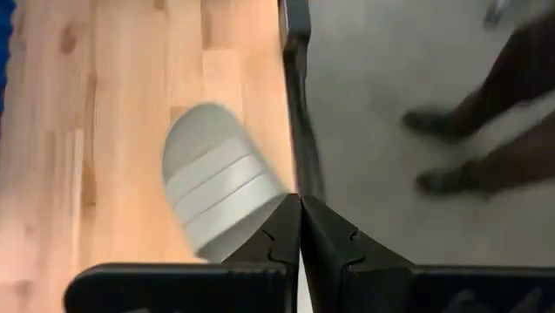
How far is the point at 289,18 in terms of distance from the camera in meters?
0.290

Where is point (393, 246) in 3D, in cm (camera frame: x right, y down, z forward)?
(46.1, 35.7, 111.2)

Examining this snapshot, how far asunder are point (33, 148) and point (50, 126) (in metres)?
0.028

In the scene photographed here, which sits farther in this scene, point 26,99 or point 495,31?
point 495,31

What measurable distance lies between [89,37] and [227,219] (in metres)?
0.276

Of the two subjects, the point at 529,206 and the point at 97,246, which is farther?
the point at 529,206

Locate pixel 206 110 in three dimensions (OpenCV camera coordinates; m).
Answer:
(-0.076, -0.050, 0.305)

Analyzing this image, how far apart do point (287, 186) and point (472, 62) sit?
143.2 centimetres

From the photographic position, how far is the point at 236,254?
0.062 metres

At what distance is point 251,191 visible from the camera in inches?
9.98

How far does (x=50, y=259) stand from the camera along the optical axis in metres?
0.280

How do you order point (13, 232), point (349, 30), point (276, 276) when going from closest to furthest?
point (276, 276), point (13, 232), point (349, 30)

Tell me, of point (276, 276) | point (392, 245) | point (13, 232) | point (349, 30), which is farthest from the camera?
point (349, 30)

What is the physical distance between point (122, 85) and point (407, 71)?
49.64 inches

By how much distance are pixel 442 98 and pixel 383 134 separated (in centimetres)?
33.9

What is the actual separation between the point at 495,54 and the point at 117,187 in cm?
167.0

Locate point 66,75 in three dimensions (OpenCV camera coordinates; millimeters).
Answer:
(-240, -92, 320)

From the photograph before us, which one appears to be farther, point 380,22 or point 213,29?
point 380,22

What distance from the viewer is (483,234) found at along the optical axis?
3.750 feet

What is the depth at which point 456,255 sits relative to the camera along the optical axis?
1118 mm

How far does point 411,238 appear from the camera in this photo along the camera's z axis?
3.679ft

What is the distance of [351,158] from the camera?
1.173 metres

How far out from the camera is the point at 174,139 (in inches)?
11.51
